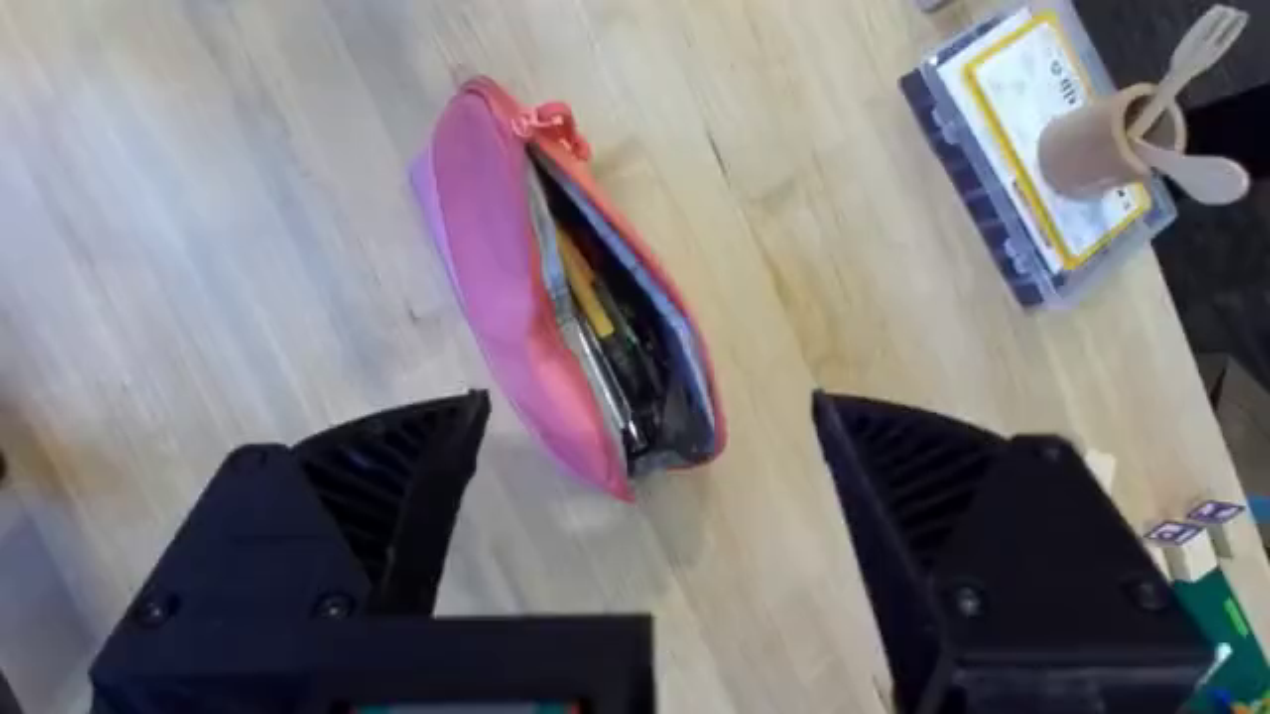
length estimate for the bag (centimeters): 22.2
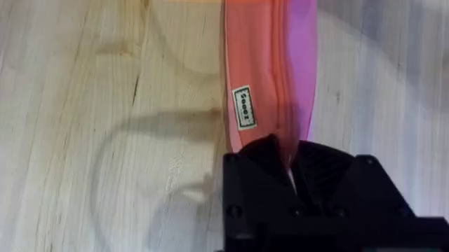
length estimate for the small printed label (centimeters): 3.6
